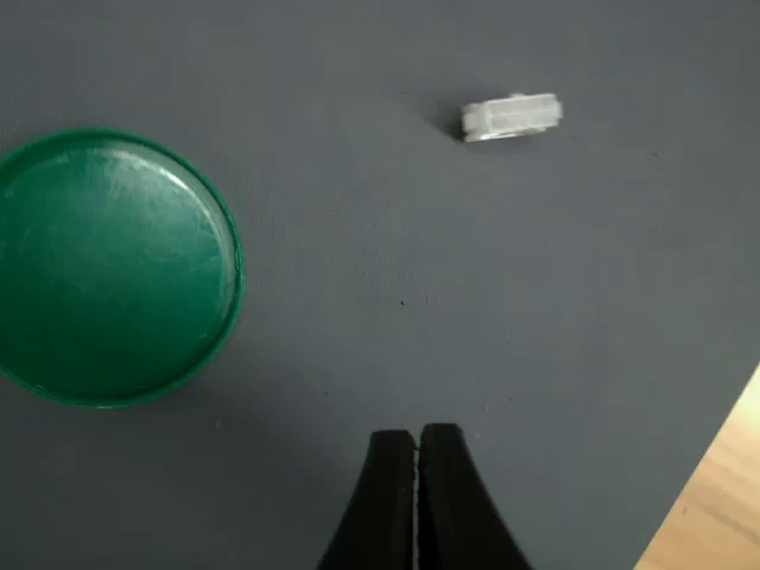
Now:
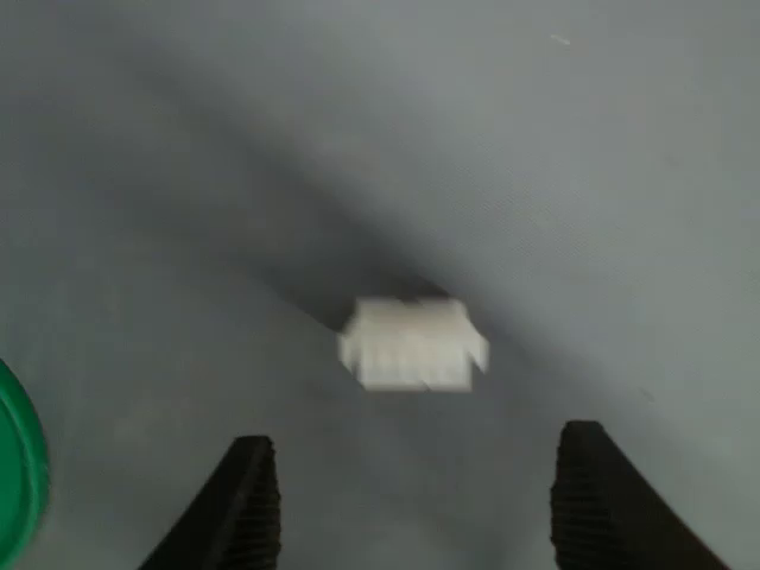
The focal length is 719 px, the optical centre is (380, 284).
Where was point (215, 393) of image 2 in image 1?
[368, 183]
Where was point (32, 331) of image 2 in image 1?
[237, 145]
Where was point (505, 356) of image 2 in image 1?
[561, 135]
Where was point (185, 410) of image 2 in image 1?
[347, 199]
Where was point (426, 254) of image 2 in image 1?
[503, 64]
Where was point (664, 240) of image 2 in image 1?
[648, 42]
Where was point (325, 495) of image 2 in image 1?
[450, 259]
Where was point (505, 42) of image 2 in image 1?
out of view
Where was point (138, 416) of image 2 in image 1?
[313, 207]
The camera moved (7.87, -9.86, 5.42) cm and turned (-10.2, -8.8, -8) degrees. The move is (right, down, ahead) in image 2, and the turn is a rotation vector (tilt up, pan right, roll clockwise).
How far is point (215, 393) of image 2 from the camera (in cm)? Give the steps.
Match in image 1: (368, 183)
Lens distortion: small
With the camera's turn undone = (368, 183) rotated by (10.2, 8.8, 8) degrees = (505, 53)
Disparity in y = 53 - 393 = -340 px
Pixels from centre = 53 - 284 = -231 px
Depth = (focal length * move down - pixels from centre * move ahead) / disparity = (719 * (-9.86) - (-231) * 5.42) / (-340) = (-7089.34 - (-1252.02)) / (-340) = -5837.32 / (-340) = 17.2 cm
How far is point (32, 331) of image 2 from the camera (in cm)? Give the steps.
Match in image 1: (237, 145)
Lens distortion: small
With the camera's turn undone = (237, 145) rotated by (10.2, 8.8, 8) degrees = (375, -2)
Disparity in x = 375 - 32 = 343 px
Pixels from centre = 375 - 380 = -5 px
Depth = (focal length * move right - pixels from centre * move ahead) / disparity = (719 * 7.87 - (-5) * 5.42) / 343 = (5658.53 - (-27.1)) / 343 = 5685.63 / 343 = 16.6 cm
